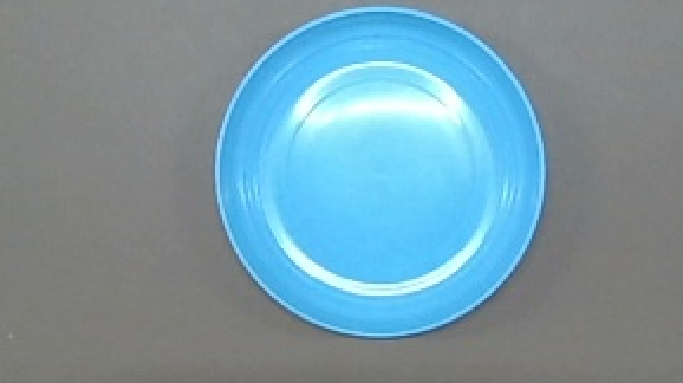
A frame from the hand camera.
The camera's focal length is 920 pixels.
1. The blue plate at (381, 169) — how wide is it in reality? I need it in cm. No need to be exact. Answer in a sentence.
Measured across, the blue plate at (381, 169) comes to 20 centimetres.
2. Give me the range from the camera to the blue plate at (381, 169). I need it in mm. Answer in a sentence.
The blue plate at (381, 169) appears at a camera distance of 563 millimetres.
